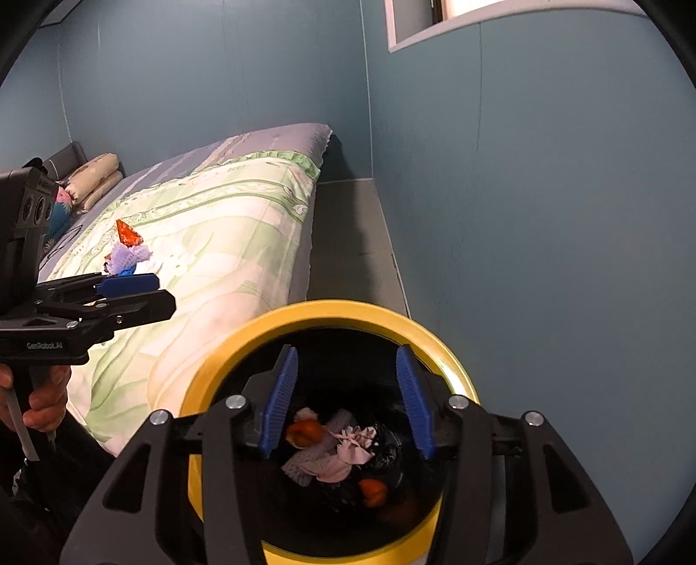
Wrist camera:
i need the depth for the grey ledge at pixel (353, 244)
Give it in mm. 1277 millimeters
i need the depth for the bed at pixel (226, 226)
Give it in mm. 467 millimeters
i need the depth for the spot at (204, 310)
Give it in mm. 328 millimeters
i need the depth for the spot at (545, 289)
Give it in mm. 219 millimeters
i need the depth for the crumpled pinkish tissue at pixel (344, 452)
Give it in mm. 332 millimeters
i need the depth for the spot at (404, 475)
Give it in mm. 303 millimeters
